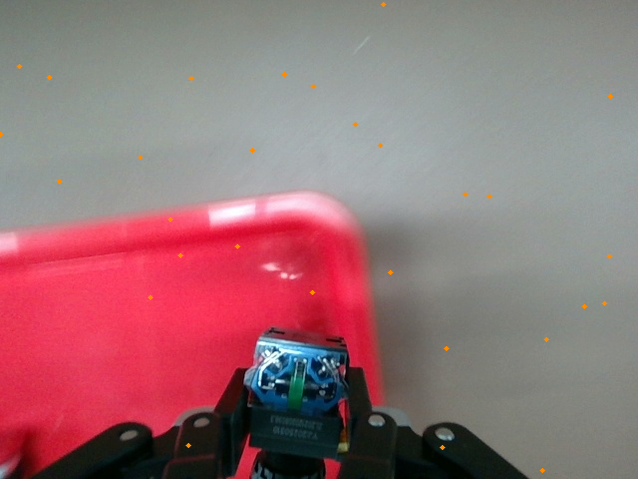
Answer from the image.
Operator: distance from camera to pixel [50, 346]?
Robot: 26.0 centimeters
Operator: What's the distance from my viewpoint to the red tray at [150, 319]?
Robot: 25.7 centimeters
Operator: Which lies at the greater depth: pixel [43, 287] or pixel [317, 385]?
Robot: pixel [43, 287]
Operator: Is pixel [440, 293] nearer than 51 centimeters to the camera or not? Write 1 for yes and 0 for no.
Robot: 1
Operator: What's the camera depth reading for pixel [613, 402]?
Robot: 25.9 centimeters
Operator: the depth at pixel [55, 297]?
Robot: 25.6 centimeters
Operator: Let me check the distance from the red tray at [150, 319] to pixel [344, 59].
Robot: 21.0 centimeters
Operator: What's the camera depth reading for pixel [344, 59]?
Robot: 24.0 centimeters
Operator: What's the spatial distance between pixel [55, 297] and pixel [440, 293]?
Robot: 25.6 centimeters
